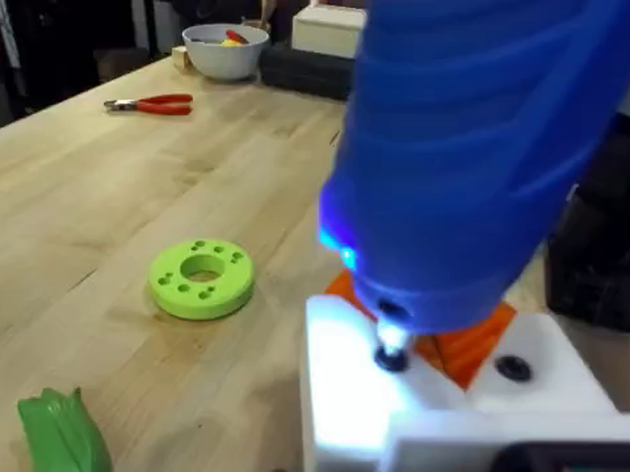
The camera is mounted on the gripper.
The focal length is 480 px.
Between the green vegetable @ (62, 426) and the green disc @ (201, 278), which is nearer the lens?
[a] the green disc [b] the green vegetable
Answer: [b] the green vegetable
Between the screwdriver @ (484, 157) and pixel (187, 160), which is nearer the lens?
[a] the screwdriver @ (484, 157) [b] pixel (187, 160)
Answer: [a] the screwdriver @ (484, 157)
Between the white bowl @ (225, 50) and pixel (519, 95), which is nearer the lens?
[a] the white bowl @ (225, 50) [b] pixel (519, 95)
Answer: [b] pixel (519, 95)
